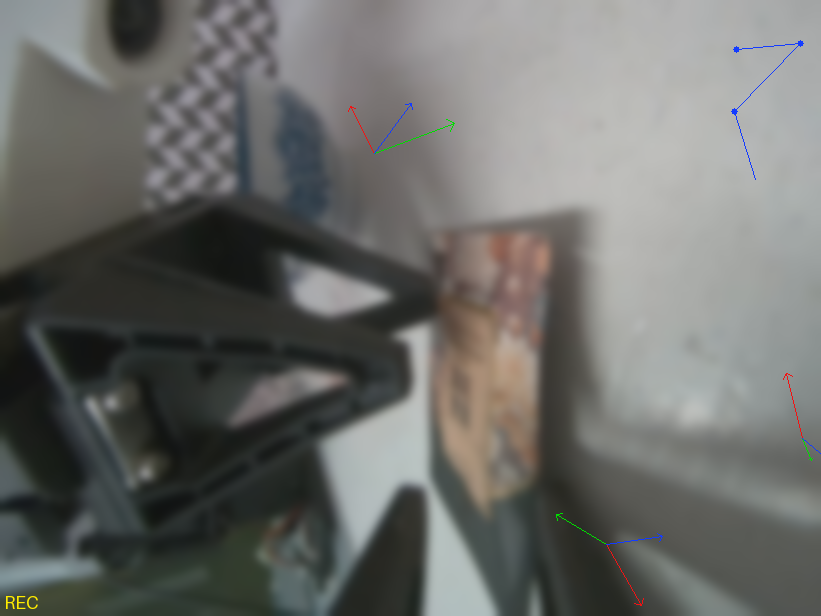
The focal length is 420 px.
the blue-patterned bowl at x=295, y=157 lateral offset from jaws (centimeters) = 7 left
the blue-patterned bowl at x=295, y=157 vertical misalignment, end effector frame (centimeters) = 4 up
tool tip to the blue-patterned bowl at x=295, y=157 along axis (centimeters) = 13
